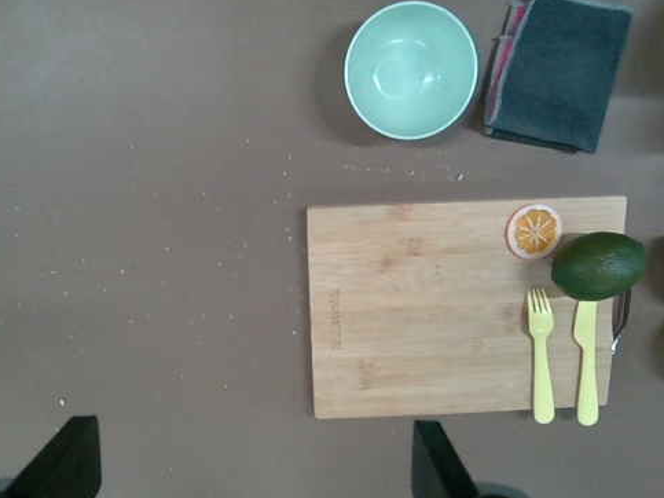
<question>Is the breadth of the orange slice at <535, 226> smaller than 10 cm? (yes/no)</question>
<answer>yes</answer>
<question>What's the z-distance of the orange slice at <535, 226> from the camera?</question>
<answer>53.7 cm</answer>
